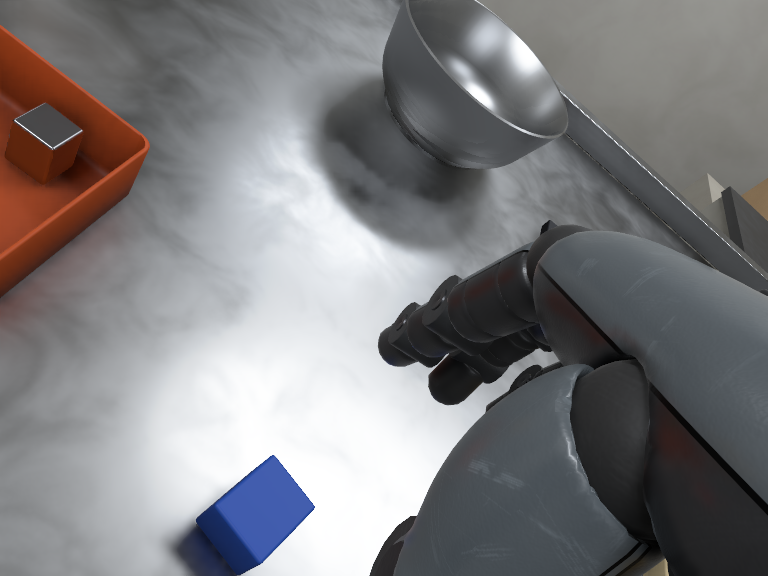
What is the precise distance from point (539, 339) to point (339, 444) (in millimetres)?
252

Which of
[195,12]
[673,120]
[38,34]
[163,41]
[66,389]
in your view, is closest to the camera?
[66,389]

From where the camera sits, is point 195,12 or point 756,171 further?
point 756,171

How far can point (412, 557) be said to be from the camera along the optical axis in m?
0.10

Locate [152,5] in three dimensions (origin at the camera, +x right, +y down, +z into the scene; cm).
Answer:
(-20.1, -24.6, 53.7)

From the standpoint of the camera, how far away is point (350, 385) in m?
0.44

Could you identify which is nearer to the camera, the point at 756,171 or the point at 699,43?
the point at 699,43

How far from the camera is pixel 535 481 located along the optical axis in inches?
3.28

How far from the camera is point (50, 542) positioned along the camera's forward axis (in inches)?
11.31

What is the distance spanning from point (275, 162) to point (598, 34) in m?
3.24

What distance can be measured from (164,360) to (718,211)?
1856 millimetres

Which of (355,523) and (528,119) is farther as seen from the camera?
(528,119)

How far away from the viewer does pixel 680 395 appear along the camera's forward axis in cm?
7.3

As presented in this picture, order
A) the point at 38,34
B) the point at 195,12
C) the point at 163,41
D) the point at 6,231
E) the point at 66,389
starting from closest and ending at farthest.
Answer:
the point at 66,389, the point at 6,231, the point at 38,34, the point at 163,41, the point at 195,12

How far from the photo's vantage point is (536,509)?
0.272 ft

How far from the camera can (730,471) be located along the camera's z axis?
0.06 meters

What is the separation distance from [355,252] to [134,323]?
7.84 inches

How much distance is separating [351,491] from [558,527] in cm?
32.8

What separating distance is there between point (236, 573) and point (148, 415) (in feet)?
0.32

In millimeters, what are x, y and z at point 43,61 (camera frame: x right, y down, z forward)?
(-205, -136, 371)

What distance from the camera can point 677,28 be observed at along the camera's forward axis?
122.89 inches

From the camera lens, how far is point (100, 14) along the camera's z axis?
494 millimetres

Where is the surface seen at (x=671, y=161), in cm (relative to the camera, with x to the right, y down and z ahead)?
(164.8, -72.5, 353.6)
